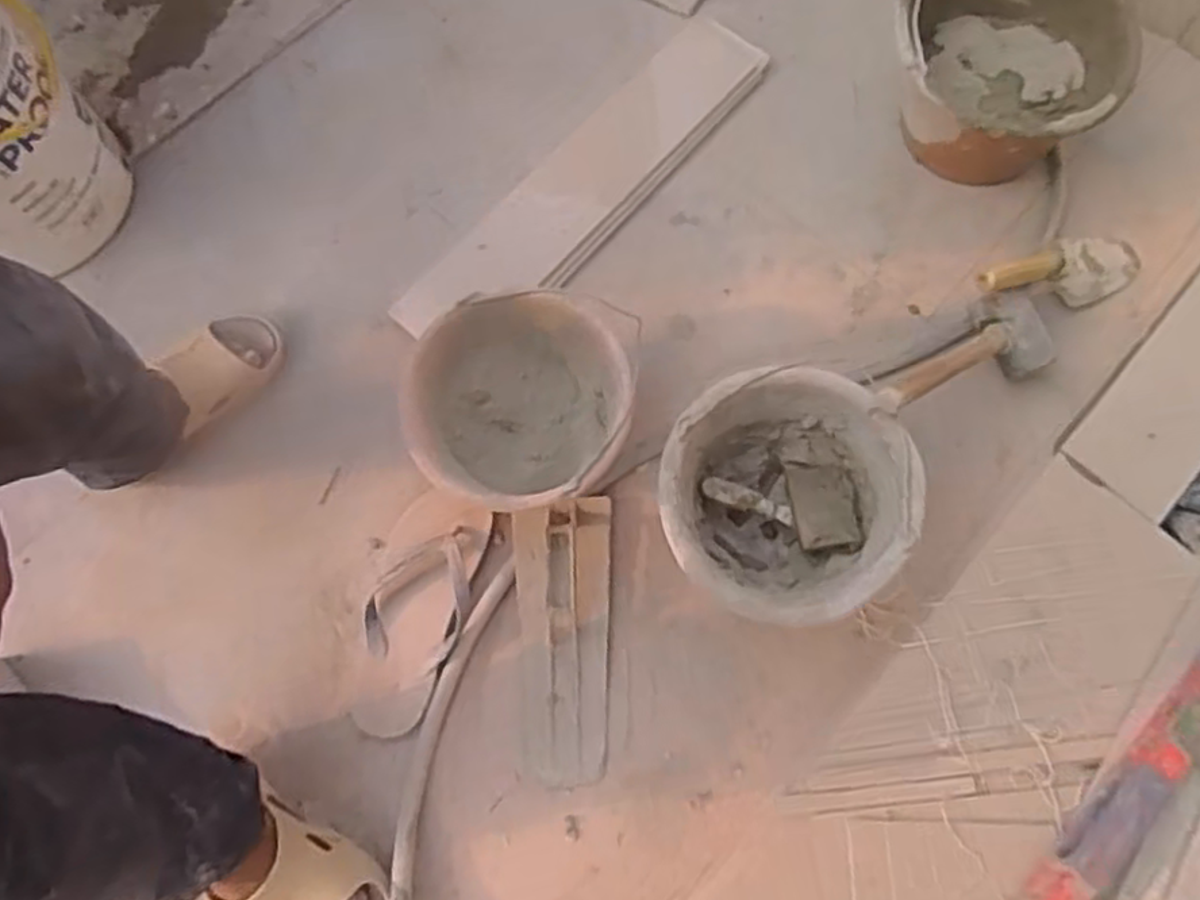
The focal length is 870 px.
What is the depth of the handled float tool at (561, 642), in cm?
94.5
